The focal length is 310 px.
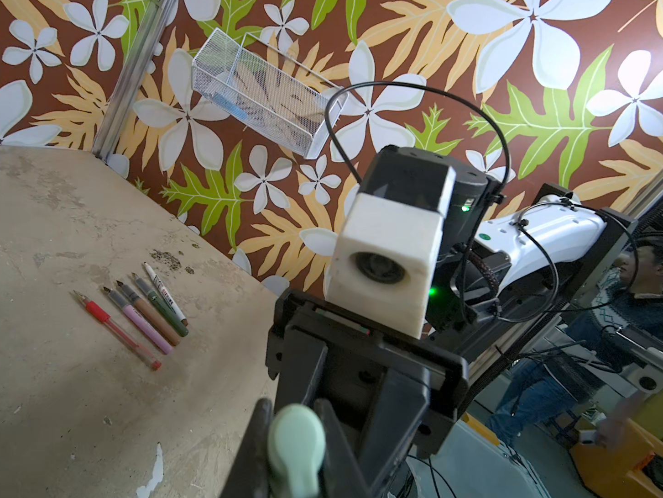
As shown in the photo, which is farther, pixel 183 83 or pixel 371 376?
pixel 183 83

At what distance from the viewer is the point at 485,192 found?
210mm

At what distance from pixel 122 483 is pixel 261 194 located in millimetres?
558

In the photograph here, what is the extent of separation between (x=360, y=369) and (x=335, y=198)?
56.7 cm

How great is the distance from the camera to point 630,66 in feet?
2.001

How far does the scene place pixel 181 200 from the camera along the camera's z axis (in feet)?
2.384

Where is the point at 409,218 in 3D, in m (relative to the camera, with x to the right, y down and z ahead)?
(0.024, -0.009, 0.104)

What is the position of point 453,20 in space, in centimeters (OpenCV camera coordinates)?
(22.4, -40.0, 60.5)

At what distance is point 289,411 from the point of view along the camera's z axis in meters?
0.071

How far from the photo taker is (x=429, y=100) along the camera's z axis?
2.092 feet

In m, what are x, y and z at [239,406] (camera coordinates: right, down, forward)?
(-0.119, 0.187, 0.381)

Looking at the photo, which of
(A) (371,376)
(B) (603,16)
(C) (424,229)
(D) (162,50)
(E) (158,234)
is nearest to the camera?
(C) (424,229)

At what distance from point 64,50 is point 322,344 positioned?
70.5 centimetres

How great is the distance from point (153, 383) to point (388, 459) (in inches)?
12.07

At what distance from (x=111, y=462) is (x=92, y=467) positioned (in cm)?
1.4

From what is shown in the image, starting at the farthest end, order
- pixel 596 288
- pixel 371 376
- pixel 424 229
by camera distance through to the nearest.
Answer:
1. pixel 596 288
2. pixel 371 376
3. pixel 424 229

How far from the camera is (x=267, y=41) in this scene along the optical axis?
0.633 metres

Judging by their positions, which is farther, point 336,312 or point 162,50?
point 162,50

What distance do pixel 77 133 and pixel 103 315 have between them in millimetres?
515

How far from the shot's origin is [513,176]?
2.166 feet

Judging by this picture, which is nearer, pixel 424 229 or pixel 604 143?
pixel 424 229

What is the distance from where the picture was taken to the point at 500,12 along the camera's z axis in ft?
1.966

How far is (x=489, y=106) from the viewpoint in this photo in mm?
635
